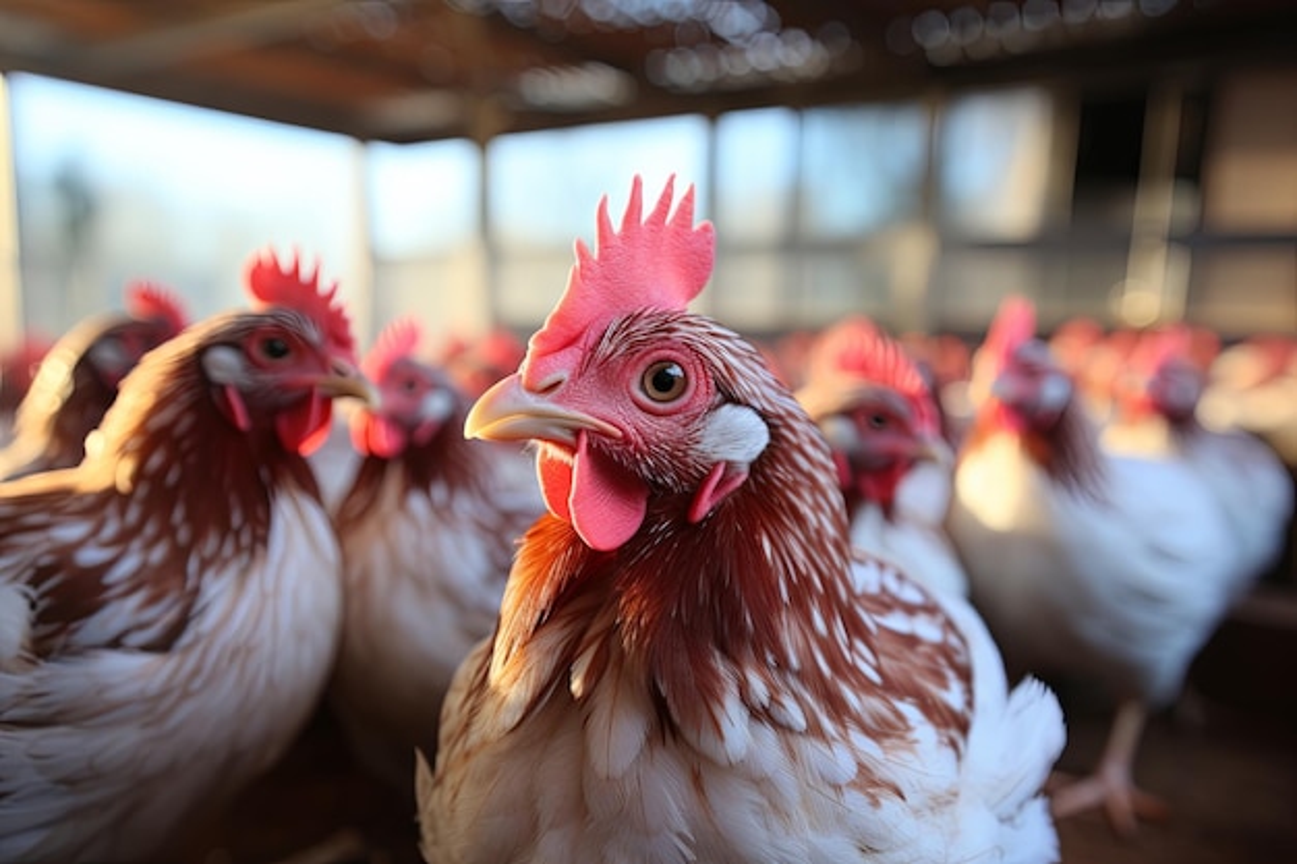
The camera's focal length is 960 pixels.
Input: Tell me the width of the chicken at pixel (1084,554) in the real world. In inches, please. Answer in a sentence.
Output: The chicken at pixel (1084,554) is roughly 7.3 in across.
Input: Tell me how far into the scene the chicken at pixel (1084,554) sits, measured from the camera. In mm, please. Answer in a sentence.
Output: Seen from the camera, the chicken at pixel (1084,554) lies at a depth of 669 mm.
